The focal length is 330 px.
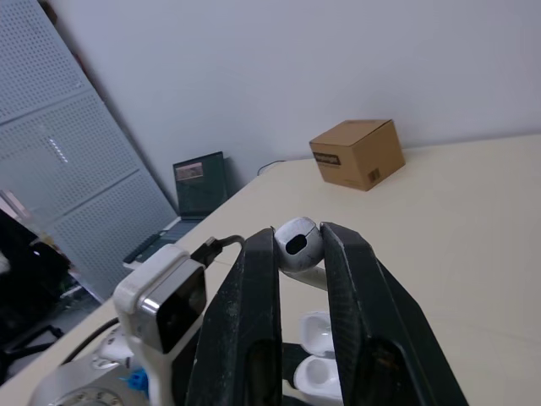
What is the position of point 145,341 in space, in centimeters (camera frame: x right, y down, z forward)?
(-7.6, 8.2, 19.6)

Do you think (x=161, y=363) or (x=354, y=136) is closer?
(x=161, y=363)

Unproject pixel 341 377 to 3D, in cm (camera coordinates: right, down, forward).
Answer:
(1.5, 3.9, 7.3)

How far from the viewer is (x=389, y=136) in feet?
2.05

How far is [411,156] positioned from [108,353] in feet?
2.03

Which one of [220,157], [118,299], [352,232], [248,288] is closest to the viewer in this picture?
[248,288]

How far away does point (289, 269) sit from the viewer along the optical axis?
97 millimetres

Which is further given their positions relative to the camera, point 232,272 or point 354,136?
point 354,136

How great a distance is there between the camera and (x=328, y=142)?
666mm

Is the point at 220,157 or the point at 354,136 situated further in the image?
the point at 220,157

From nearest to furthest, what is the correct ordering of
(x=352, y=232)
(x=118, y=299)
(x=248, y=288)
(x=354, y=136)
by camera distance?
(x=248, y=288)
(x=352, y=232)
(x=118, y=299)
(x=354, y=136)

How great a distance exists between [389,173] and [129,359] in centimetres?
54.3

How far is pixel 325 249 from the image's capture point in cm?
9.6

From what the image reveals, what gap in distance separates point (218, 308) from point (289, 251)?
0.111 ft

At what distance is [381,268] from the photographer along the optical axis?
72 mm

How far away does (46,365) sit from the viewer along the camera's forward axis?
0.56m

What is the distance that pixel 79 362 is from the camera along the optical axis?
238mm

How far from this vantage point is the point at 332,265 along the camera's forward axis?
0.09 metres

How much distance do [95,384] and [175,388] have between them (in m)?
0.06

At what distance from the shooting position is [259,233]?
9.3 centimetres

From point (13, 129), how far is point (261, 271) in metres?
1.59

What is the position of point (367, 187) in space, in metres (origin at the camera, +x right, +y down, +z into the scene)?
(0.178, -0.030, 0.620)

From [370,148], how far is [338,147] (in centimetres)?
5.9
